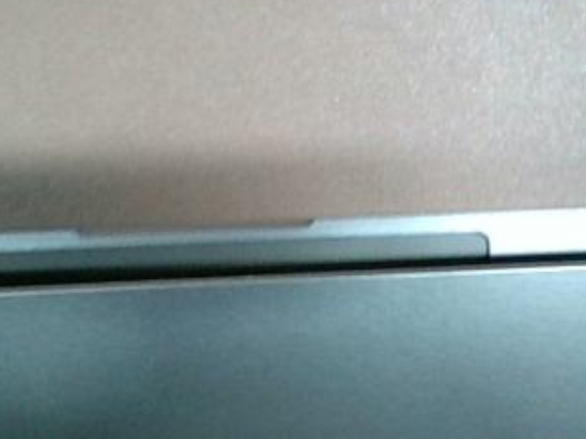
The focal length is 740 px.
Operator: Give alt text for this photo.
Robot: A blurry close-up of a silver-grey metallic device's edge against a plain brown surface.
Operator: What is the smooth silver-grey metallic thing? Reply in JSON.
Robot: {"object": "laptop"}
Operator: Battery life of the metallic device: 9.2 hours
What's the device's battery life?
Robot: 9.2 hours
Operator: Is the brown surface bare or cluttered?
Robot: The brown surface in view is bare.
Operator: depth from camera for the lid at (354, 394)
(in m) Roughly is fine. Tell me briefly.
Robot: Estimated at 0.14 m.
